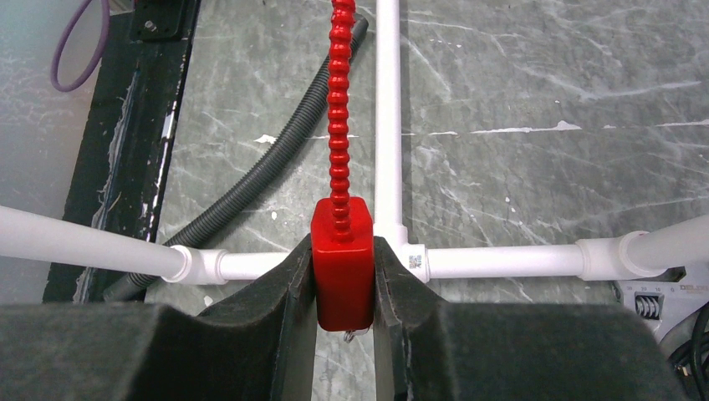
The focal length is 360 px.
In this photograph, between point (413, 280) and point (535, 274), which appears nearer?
point (413, 280)

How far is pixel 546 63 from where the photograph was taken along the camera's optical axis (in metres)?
0.363

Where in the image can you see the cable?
[338,109]

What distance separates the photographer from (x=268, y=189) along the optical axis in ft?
1.247

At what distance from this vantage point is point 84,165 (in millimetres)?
427

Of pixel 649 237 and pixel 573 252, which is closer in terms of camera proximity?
pixel 649 237

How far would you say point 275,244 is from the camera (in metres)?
0.363

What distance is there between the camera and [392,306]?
0.258 feet

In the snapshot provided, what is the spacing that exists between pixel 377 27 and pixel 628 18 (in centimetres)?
25.1

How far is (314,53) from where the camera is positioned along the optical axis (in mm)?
415

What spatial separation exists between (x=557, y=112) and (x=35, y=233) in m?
0.412

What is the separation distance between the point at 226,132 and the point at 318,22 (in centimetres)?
16.7

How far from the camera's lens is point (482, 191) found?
34.1 centimetres

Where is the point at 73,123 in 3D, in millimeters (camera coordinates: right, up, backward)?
(-359, 95, -449)

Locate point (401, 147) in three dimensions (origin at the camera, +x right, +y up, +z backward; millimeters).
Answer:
(41, 52, -366)

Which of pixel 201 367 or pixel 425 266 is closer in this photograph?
pixel 201 367

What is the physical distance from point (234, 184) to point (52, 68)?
32.2 cm

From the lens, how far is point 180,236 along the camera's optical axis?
35.8 cm
